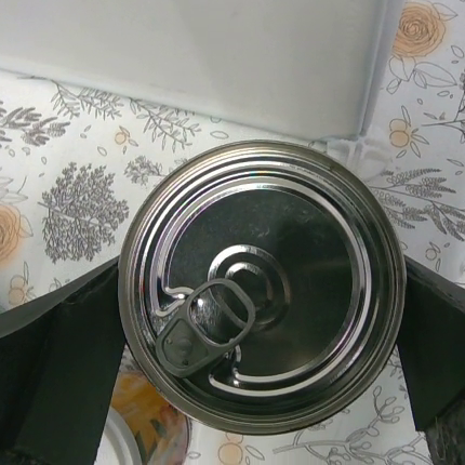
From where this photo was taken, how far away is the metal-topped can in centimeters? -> Around 12.0 cm.
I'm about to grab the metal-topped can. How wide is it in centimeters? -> Close to 7.9 cm.
